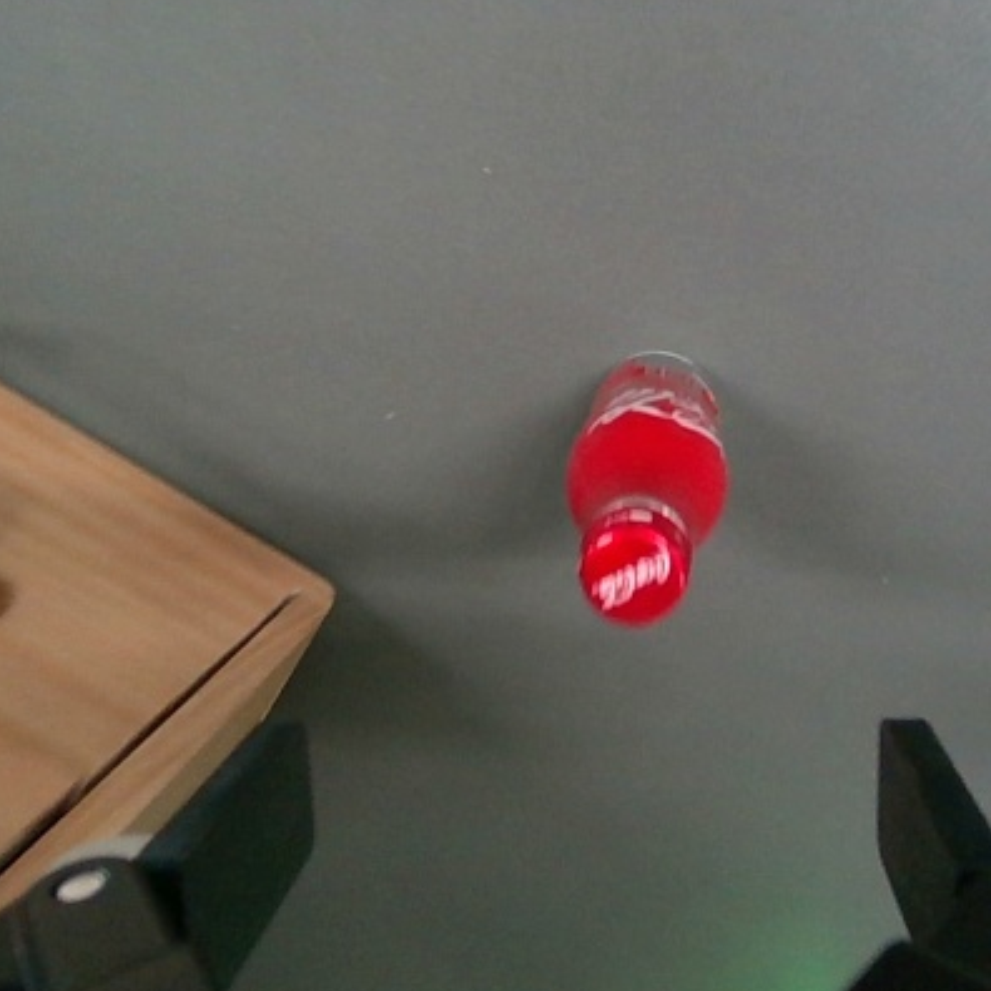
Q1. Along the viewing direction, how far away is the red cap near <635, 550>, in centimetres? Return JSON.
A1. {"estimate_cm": 22.8}

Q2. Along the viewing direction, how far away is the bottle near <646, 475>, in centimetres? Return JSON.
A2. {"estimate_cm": 26.3}

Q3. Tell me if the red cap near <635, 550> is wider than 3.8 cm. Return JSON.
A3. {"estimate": false}

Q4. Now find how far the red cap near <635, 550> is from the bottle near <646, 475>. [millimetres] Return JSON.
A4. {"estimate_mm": 39}

